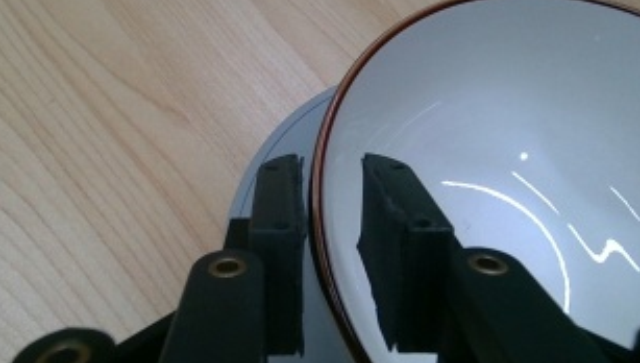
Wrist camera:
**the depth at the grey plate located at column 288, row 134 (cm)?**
16.9

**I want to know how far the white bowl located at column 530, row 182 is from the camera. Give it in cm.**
16.8

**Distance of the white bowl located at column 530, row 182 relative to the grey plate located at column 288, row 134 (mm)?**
90

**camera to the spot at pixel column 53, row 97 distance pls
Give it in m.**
0.168

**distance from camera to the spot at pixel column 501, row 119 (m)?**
0.156

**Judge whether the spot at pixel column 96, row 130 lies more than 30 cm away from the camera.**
No

